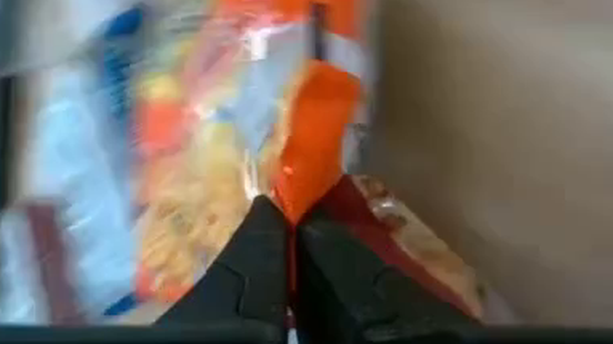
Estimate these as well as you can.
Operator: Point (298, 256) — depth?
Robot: 8.9 centimeters
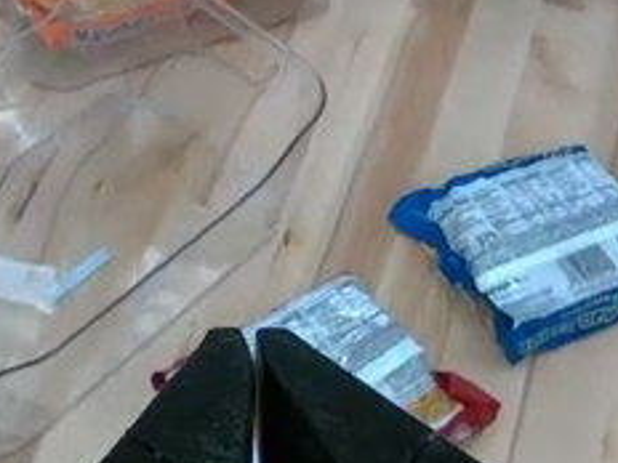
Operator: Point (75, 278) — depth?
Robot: 49.9 centimeters
